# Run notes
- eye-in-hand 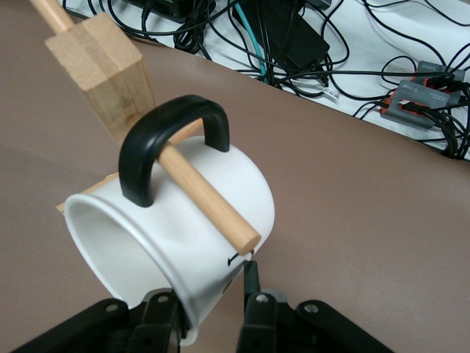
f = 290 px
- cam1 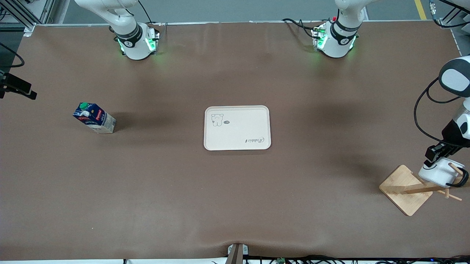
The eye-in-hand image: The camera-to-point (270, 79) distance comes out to 50.5 centimeters.
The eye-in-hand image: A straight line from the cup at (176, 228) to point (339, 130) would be 44.3 centimeters long.
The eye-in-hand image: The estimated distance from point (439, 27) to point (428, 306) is 56.3 centimeters.
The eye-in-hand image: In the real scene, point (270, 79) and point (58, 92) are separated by 35.0 centimeters, point to point.
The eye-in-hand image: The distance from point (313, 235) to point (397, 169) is 19.8 centimeters.
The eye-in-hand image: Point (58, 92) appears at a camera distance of 45.0 centimeters.
